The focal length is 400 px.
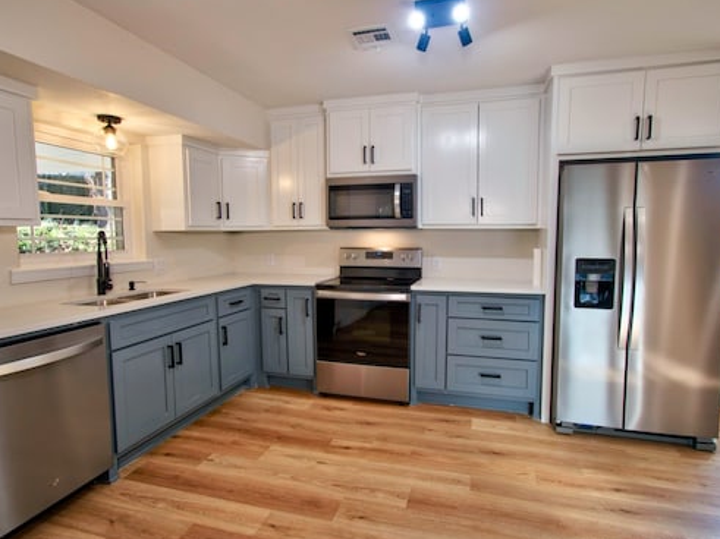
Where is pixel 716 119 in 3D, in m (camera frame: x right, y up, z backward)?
(2.16, 0.91, -2.36)

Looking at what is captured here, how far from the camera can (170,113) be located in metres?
2.45

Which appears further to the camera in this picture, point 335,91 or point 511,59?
point 335,91

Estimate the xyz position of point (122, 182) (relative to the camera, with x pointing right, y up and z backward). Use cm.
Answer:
(-181, 67, -302)

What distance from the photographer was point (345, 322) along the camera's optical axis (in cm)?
313

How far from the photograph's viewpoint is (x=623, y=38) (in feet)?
7.23

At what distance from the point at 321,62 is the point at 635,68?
6.45 ft

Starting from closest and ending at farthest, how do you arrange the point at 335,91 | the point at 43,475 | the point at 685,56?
the point at 43,475, the point at 685,56, the point at 335,91

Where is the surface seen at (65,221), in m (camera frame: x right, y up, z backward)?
(-1.95, 0.32, -2.64)

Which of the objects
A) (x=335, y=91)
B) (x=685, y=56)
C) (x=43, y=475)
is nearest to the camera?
(x=43, y=475)

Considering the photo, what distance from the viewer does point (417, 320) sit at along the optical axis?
299cm

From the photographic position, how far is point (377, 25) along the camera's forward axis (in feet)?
6.74

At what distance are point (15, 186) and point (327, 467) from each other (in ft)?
7.05

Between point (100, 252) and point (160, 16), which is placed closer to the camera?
point (160, 16)

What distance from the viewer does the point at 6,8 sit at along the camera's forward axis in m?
1.62

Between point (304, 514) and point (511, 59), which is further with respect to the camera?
point (511, 59)

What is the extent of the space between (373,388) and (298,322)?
80 centimetres

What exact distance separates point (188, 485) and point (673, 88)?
365 centimetres

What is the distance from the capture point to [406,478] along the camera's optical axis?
85.3 inches

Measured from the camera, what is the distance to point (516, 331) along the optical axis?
2.81 meters

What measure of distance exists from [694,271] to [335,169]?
254cm

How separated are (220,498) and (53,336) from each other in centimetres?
112

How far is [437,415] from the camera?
2903 millimetres
